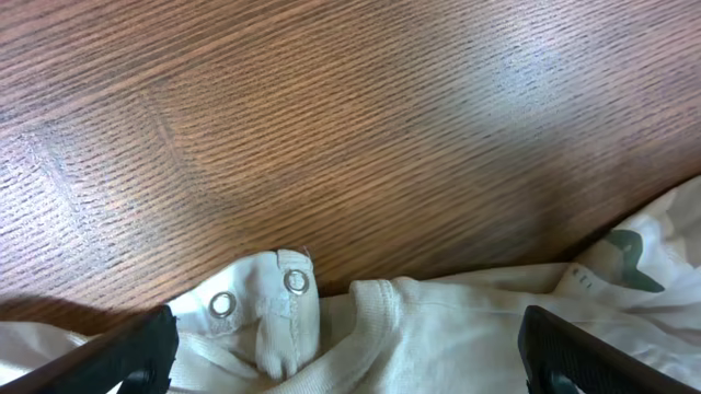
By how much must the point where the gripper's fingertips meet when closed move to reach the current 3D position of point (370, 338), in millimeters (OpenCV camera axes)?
(8, 16, 31)

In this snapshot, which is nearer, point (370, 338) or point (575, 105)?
point (370, 338)

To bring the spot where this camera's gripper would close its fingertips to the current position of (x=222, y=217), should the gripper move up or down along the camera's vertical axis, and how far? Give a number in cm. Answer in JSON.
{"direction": "up", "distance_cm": 2.7}

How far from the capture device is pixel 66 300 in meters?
0.12

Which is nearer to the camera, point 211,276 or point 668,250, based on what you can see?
point 211,276

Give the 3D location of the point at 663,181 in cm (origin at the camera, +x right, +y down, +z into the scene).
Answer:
(15.4, -0.8, 17.4)

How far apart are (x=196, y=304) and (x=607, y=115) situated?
0.19 m

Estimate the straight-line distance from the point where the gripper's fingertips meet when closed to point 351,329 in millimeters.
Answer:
39

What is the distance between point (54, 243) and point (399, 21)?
14.5 centimetres

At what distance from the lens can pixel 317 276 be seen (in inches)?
5.49

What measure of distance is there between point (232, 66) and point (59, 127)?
0.06 meters

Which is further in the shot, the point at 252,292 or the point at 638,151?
the point at 638,151

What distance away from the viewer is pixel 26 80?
11.1cm

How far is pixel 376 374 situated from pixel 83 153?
12.6 cm

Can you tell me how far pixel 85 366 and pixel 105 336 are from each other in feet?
0.03

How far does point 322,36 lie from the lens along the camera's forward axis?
0.13m

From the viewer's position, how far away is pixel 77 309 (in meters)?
0.12

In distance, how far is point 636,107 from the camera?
0.17 m

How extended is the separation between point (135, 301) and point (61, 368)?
69 millimetres

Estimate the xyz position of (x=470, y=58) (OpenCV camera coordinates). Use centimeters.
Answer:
(4.8, -5.7, 14.3)

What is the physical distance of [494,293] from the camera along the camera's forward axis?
0.14 meters

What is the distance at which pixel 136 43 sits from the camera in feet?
0.38

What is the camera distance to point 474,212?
0.499 feet

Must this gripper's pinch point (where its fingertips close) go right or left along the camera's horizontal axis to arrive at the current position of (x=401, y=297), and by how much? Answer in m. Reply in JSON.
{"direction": "right", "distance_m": 0.020}

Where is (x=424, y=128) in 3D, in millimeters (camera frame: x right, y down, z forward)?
(29, -28, 142)
